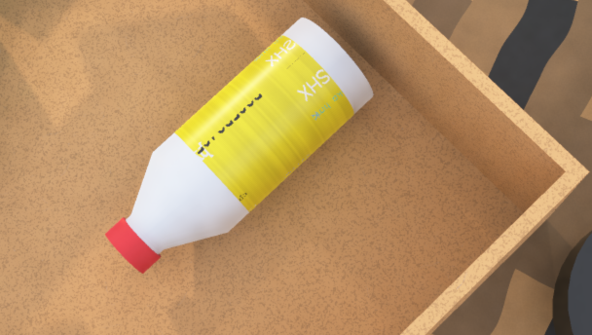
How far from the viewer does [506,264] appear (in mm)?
527

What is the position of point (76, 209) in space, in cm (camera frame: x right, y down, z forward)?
(-12.8, 2.5, 55.7)

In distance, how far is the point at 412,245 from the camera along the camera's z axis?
1.745ft

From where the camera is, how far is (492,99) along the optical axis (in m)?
0.427

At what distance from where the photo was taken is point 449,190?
53.7 cm

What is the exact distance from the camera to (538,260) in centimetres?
52.6

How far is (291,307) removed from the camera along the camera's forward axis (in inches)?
20.89

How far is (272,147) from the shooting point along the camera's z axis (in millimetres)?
498

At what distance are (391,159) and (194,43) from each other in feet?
0.460

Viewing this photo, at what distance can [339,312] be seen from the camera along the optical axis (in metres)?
0.527

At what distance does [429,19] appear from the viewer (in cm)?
56.5

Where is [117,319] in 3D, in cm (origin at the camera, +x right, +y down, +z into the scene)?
(-10.1, 8.6, 53.9)

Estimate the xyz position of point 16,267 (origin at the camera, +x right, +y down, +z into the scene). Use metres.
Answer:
(-0.162, 0.058, 0.552)
